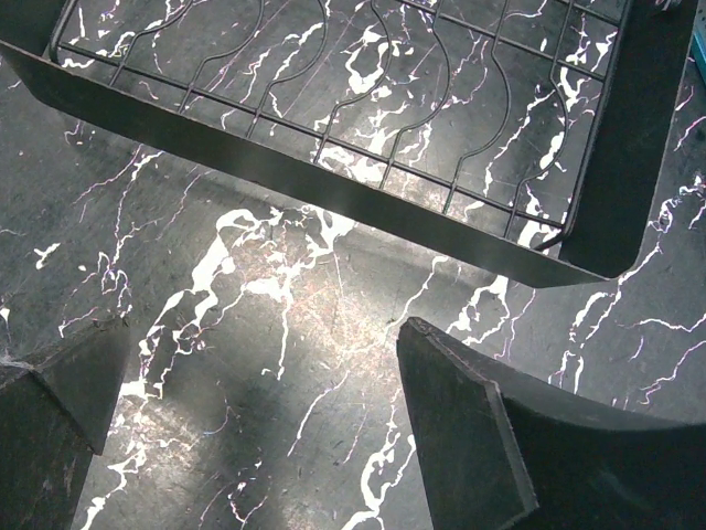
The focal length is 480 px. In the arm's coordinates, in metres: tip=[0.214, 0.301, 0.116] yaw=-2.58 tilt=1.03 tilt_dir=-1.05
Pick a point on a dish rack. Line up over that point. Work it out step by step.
Dish rack: at (458, 120)
Where the gripper would land: (252, 333)
Gap right in the image ~ 0.119 m
Gap up in the image ~ 0.121 m
Image right, in the arm's axes = (cos(yaw), sin(yaw)) = (cos(-2.58), sin(-2.58)) = (-0.846, -0.533)
Image up, in the arm's axes = (-sin(yaw), cos(yaw)) = (0.533, -0.846)
Move = gap right * image right + gap up * image up = 0.119 * (-0.846, -0.533) + 0.121 * (0.533, -0.846) = (-0.036, -0.166) m
New position = tip + move = (0.214, 0.301) + (-0.036, -0.166) = (0.178, 0.135) m
Length of the move = sqrt((-0.036)**2 + (-0.166)**2) = 0.170 m
Lined up before the move (within 0.02 m)? 0.170 >= 0.02, so no
